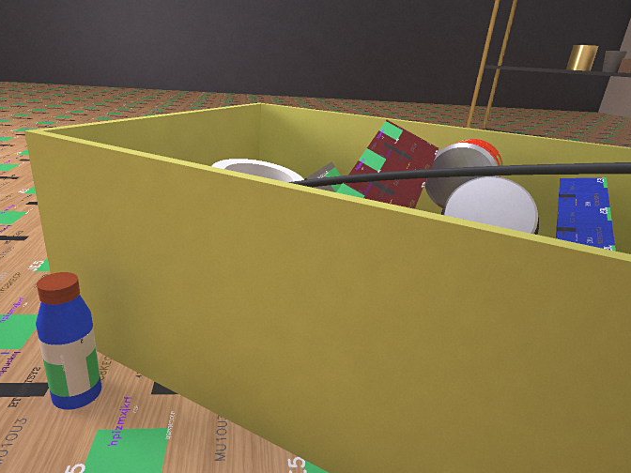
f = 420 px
**Question:** Give me the depth of the point at 71,239. In cm, please. Tell me briefly.
**Answer:** 37.7 cm, roughly.

**Question:** Depth check: which is nearer the camera, the point at 133,160 or the point at 492,188? Tell me briefly.
**Answer:** Closer: the point at 133,160

**Question:** I'd like to know which is nearer the camera: the bottle at 67,342 or the point at 535,413. Answer in a sentence.
**Answer:** That would be the point at 535,413.

**Question:** Tell me the distance from the camera to the point at 96,461. In cm, please. Tell me briefly.
**Answer:** 31.0 cm, roughly.

